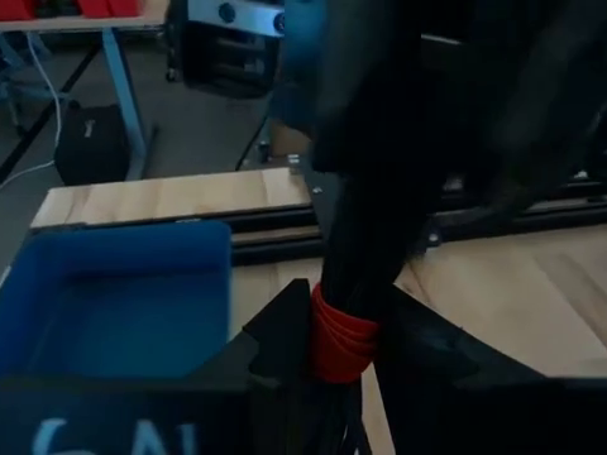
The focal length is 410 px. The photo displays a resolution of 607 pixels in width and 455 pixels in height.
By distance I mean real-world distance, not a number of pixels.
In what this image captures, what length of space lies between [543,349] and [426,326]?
35.2 centimetres

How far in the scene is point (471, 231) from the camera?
1.547ft

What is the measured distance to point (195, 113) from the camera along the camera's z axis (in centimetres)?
268.9

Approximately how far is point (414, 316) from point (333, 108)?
4.4cm

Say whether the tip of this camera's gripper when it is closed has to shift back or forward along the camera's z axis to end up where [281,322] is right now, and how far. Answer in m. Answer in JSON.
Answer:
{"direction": "back", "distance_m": 0.032}

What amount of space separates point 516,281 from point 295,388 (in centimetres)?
41.9

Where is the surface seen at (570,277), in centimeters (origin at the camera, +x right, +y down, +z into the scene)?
(28.3, 5.3, 42.7)

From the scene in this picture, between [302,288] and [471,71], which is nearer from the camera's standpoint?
[471,71]

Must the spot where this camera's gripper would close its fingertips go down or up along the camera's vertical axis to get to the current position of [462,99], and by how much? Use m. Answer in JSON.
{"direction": "up", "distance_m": 0.042}

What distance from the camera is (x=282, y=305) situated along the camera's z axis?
8.7cm

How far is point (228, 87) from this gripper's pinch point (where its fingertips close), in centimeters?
9.2

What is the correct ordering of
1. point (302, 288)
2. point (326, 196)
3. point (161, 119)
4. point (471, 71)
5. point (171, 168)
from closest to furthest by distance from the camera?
point (471, 71) → point (302, 288) → point (326, 196) → point (171, 168) → point (161, 119)

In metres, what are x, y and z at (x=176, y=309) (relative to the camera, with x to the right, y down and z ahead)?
(-0.122, 0.079, 0.394)

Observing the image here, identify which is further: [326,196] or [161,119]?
[161,119]

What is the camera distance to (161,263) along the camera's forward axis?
16.35 inches

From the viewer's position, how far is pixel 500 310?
0.394 m

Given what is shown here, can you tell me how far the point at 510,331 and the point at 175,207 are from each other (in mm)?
398

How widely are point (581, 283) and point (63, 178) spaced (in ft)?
6.946

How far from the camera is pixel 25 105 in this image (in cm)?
281.7

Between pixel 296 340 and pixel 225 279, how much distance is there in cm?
34.9

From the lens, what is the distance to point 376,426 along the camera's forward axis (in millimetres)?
307

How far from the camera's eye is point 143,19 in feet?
5.066

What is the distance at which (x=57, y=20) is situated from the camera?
151.7 cm

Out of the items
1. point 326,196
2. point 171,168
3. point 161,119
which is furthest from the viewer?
point 161,119

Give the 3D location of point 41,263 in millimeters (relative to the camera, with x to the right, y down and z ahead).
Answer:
(-247, 34, 385)

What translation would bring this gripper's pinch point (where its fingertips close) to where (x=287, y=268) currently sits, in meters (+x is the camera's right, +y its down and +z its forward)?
(-0.028, 0.024, 0.327)
